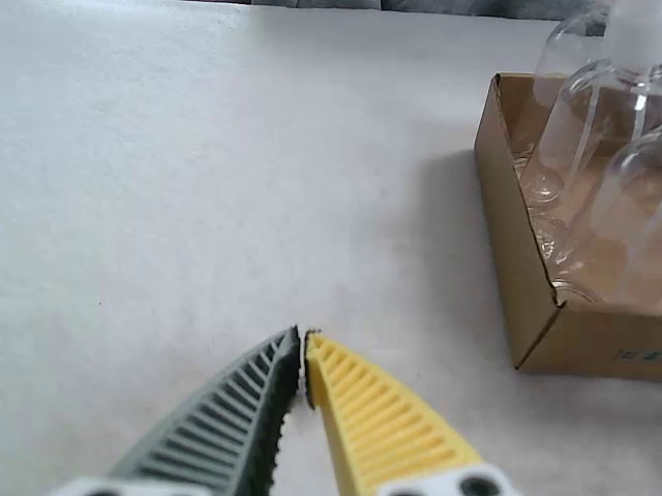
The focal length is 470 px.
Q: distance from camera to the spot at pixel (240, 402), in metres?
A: Around 0.098 m
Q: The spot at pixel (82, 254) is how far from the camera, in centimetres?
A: Around 24.7 cm
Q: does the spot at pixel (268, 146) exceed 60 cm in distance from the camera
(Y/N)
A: N
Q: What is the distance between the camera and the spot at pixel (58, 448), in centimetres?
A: Around 18.6 cm
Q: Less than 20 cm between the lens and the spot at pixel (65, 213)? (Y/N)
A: N
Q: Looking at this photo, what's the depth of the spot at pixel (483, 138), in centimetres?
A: Around 29.3 cm
